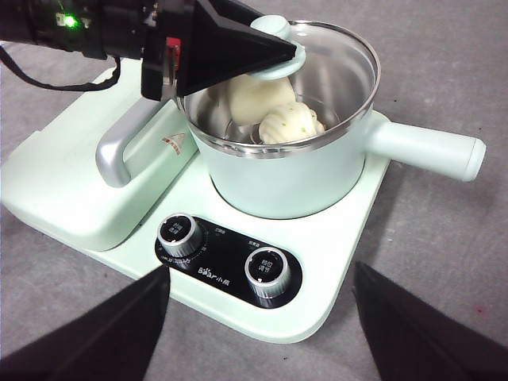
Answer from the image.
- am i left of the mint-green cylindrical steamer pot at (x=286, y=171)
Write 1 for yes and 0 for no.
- 1
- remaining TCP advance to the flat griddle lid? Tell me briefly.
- It's 0.207 m.
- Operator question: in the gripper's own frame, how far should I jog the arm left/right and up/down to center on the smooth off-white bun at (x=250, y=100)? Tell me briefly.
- The gripper should go 0.009 m left and 0.030 m up.
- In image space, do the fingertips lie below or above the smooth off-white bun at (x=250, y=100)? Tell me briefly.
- The fingertips appear below the smooth off-white bun at (x=250, y=100) in the picture.
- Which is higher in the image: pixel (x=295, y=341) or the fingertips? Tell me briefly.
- In the image, the fingertips appear higher than pixel (x=295, y=341).
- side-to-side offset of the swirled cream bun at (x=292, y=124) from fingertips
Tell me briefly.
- Just about 0.026 m right.
